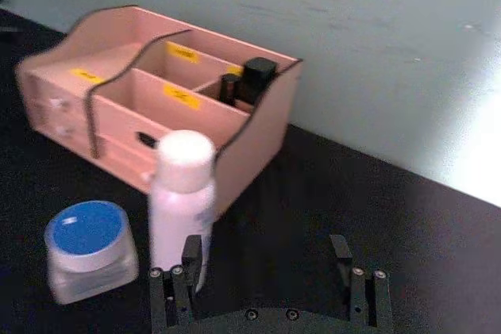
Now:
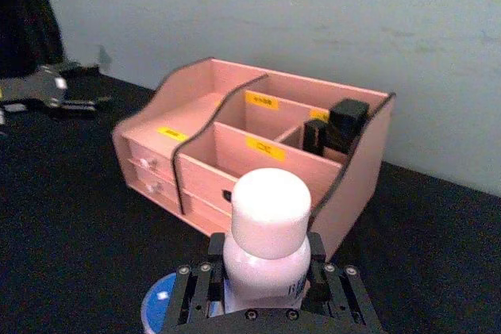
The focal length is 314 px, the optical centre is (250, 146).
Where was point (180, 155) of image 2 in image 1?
[94, 96]
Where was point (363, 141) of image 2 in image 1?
[269, 95]
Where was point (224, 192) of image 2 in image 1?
[140, 134]
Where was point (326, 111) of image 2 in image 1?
[241, 67]
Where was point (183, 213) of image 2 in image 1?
[96, 157]
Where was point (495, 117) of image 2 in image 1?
[380, 90]
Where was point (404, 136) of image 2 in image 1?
[310, 103]
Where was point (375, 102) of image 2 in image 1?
[283, 63]
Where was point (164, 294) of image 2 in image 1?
[72, 219]
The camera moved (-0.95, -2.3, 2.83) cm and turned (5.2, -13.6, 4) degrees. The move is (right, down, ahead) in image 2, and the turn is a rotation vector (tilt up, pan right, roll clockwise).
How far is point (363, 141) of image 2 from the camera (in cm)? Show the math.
In image 1: (269, 95)
Lens distortion: small
Without the rotation = (269, 95) rotated by (-5.2, 13.6, -4) degrees = (343, 119)
Parallax in y = 119 - 141 = -22 px
Pixels from centre = 119 - 146 = -27 px
Depth = (focal length × move down - pixels from centre × move ahead) / parallax = (314 × (-2.3) - (-27) × 2.83) / (-22) = (-722.2 - (-76.41)) / (-22) = -645.79 / (-22) = 29.4 cm
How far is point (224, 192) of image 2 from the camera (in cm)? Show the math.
In image 1: (140, 134)
Lens distortion: small
Without the rotation = (140, 134) rotated by (-5.2, 13.6, -4) degrees = (219, 167)
Parallax in y = 167 - 192 = -25 px
Pixels from centre = 167 - 146 = 21 px
Depth = (focal length × move down - pixels from centre × move ahead) / parallax = (314 × (-2.3) - 21 × 2.83) / (-25) = (-722.2 - 59.43) / (-25) = -781.63 / (-25) = 31.3 cm
